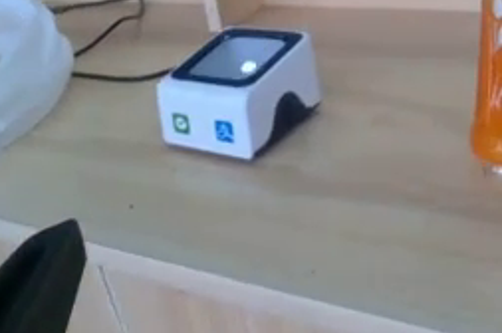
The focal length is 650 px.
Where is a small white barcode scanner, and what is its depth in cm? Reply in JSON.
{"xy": [241, 94], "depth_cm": 47.3}
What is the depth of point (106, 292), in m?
0.461
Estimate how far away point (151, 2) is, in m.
0.886
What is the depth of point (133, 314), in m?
0.460
